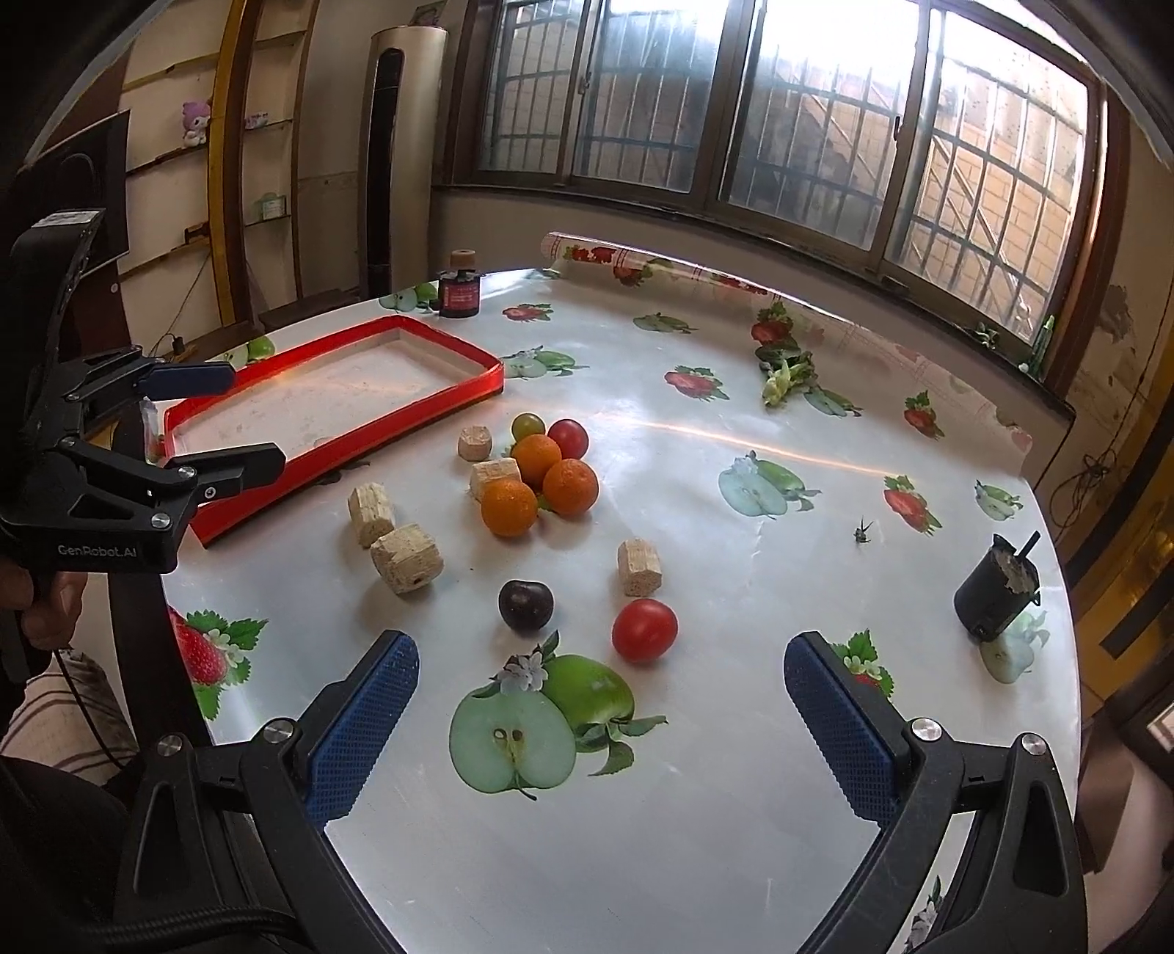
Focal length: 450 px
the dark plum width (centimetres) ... 2.8
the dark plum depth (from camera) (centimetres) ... 21.8
